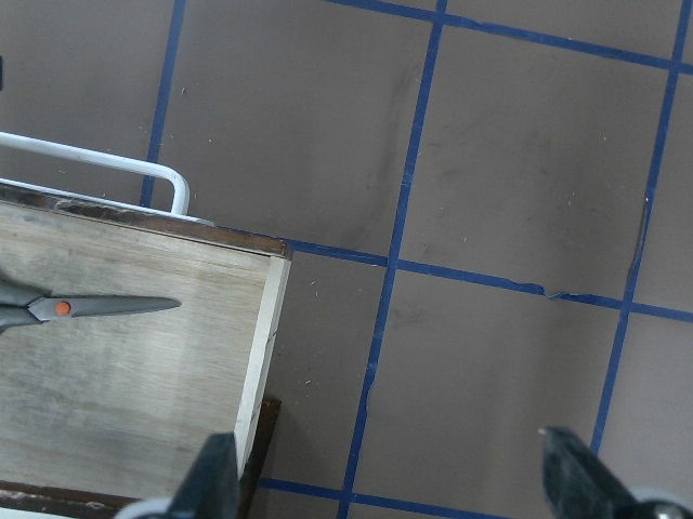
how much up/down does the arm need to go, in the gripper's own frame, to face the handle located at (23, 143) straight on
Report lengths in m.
0.118 up
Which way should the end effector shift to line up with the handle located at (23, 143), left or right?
left
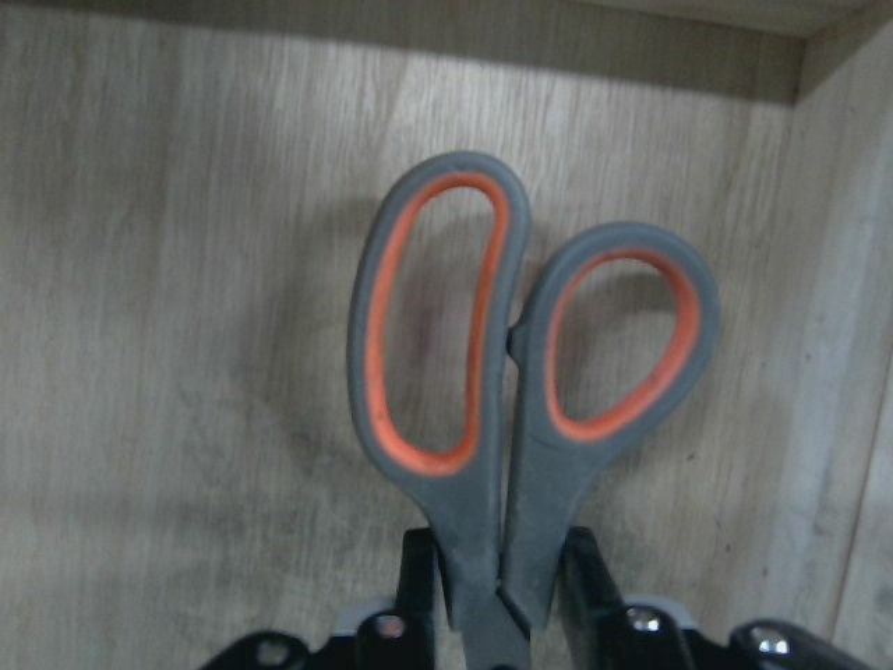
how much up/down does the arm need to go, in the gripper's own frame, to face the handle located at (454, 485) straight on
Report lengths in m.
0.029 up
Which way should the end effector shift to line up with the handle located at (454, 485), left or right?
left
